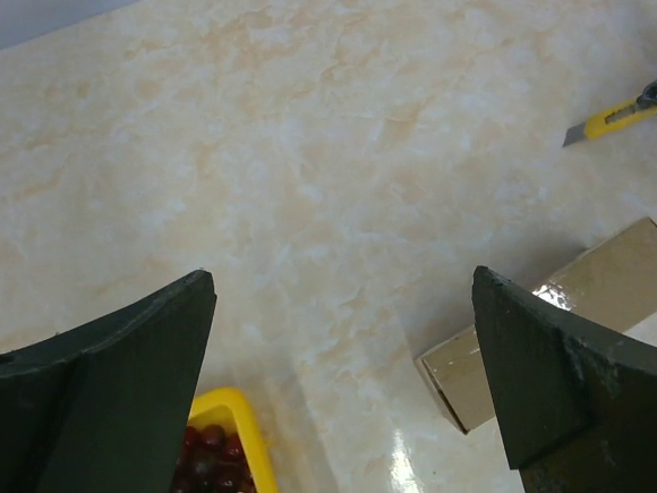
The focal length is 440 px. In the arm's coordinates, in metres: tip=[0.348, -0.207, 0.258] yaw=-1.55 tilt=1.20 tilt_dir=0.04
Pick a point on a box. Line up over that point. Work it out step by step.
Box: at (624, 279)
Spot straight below the gripper: (363, 337)
Gap right in the image ≈ 0.171 m
Gap up in the image ≈ 0.027 m
Image right, in the arm's axes = (cos(yaw), sin(yaw)) = (cos(-1.55), sin(-1.55)) = (0.021, -1.000)
Image up, in the arm's axes = (-sin(yaw), cos(yaw)) = (1.000, 0.021)
Move = gap right * image right + gap up * image up = 0.171 * (0.021, -1.000) + 0.027 * (1.000, 0.021) = (0.031, -0.170) m
Goal = tip + move = (0.348, -0.207) + (0.031, -0.170) = (0.379, -0.377) m
Length of the move = sqrt(0.031^2 + (-0.170)^2) = 0.173 m
Lined up already (within 0.02 m)? 0.173 >= 0.02, so no
